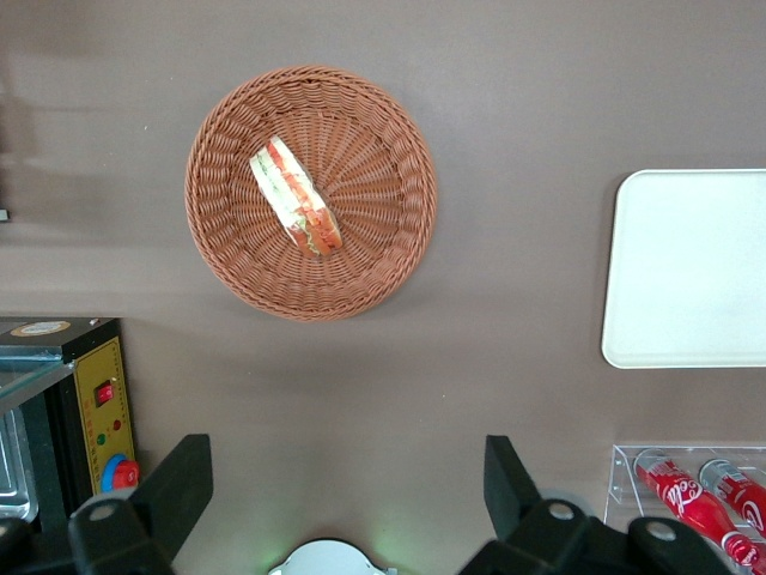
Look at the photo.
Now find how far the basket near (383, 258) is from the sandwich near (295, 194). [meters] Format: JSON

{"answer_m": 0.153}

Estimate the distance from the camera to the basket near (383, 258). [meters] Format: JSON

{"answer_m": 0.593}

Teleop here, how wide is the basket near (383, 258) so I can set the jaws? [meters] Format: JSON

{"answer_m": 0.295}

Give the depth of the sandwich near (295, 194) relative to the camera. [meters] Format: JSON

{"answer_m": 0.486}

